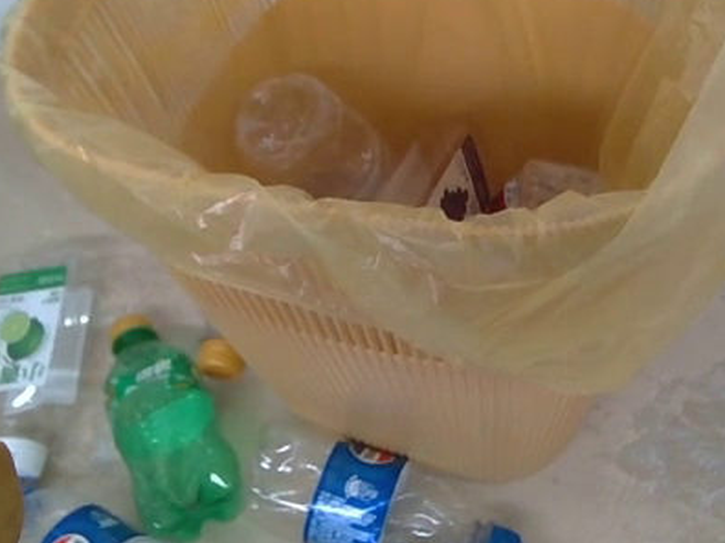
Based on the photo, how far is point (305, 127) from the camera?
1.237 feet

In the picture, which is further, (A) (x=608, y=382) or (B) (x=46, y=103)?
(A) (x=608, y=382)

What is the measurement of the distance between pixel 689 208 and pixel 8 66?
20.9cm

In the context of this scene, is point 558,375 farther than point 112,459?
No

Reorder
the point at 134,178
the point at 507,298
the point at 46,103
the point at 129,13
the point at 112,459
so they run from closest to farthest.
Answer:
1. the point at 507,298
2. the point at 134,178
3. the point at 46,103
4. the point at 129,13
5. the point at 112,459

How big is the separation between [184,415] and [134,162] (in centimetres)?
26.2

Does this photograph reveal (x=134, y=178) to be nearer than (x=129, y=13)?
Yes

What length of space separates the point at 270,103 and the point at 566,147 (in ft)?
0.604

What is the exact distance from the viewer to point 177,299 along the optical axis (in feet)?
1.773

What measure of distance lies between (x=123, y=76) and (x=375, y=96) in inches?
7.71

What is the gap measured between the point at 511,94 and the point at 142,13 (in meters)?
0.226

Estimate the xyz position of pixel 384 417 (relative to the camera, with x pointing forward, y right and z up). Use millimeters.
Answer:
(355, 11, -70)

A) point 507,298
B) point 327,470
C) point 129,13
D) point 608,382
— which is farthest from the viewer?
point 327,470

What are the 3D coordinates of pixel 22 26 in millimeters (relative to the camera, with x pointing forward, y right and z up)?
(245, -118, 85)

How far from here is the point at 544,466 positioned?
0.431 m

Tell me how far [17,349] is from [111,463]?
0.099 meters

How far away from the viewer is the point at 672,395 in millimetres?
453

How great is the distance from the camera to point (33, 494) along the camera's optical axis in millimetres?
455

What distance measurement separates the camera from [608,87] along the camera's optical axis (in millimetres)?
386

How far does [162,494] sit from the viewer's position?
40.7 centimetres

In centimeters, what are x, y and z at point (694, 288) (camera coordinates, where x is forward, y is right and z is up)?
(20.9, 9.7, -0.5)

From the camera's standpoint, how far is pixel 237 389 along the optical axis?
1.583 feet

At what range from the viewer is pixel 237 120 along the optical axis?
0.388 m
